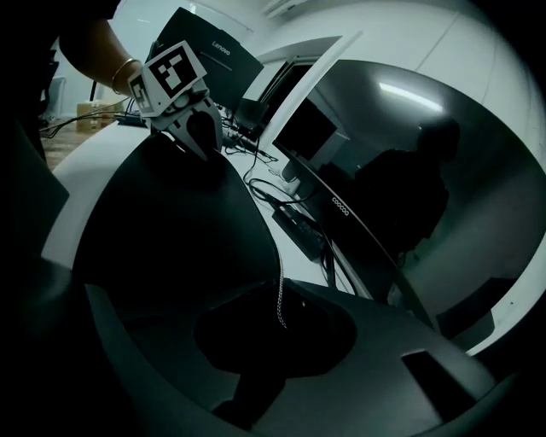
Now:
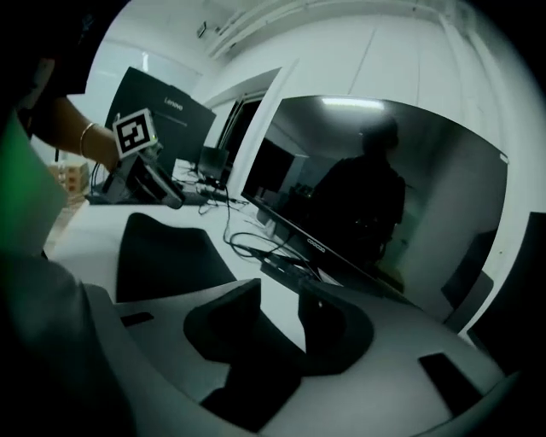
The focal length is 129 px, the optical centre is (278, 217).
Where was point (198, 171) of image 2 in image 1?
[233, 121]
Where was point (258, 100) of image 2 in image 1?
[310, 64]
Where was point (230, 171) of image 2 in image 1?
[265, 127]
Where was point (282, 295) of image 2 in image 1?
[287, 247]
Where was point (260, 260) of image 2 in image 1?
[274, 207]
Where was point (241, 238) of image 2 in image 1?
[260, 184]
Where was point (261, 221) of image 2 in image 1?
[285, 178]
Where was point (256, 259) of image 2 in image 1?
[270, 206]
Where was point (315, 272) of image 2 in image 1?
[328, 240]
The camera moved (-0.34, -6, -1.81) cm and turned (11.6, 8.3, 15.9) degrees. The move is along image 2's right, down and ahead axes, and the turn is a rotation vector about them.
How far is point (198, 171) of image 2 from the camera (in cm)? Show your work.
Same point in image 1: (233, 121)
Lens distortion: too large to triangulate
Depth by eye ≈ 98.0 cm
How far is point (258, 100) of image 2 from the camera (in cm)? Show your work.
Same point in image 1: (310, 64)
Lens distortion: too large to triangulate
Depth by eye ≈ 106.3 cm
